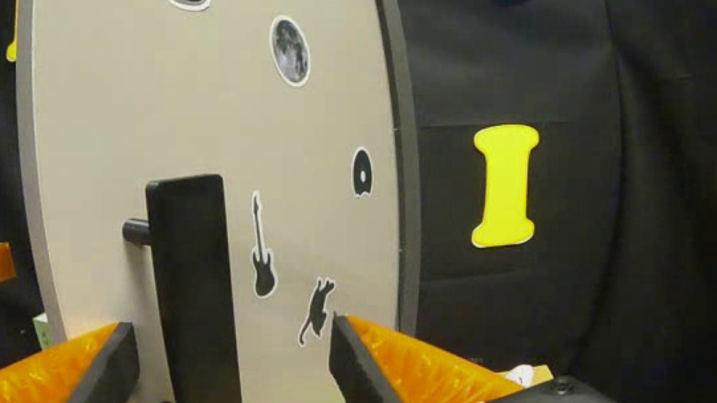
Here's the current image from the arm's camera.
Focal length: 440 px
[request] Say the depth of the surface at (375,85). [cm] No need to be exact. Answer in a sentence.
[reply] The z-distance from the camera to the surface at (375,85) is 37 centimeters.
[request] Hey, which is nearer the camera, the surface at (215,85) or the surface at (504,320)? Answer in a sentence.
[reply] Looking at the surface at (215,85) and the surface at (504,320), what sits nearer the lens is the surface at (215,85).
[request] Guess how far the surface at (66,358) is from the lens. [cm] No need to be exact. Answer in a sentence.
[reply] The estimated depth of the surface at (66,358) from the camera is 10 centimeters.
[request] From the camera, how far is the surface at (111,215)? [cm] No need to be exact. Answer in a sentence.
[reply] Looking through the camera, the surface at (111,215) is about 13 centimeters away.
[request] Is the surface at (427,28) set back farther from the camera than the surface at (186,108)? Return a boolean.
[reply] true
